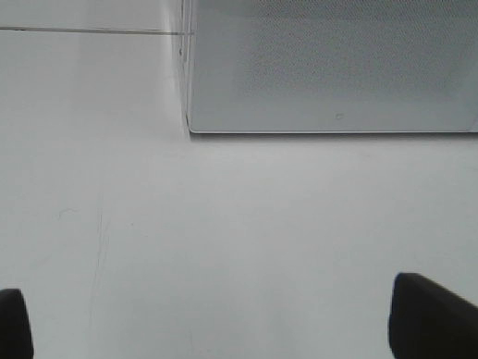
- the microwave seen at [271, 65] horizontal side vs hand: right
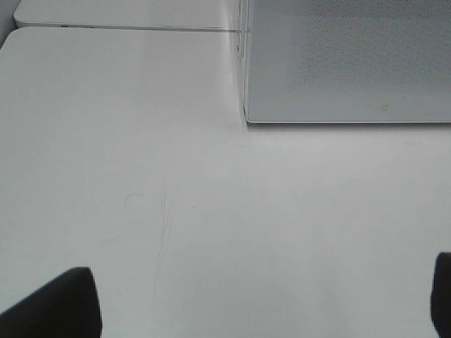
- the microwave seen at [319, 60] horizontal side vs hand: right
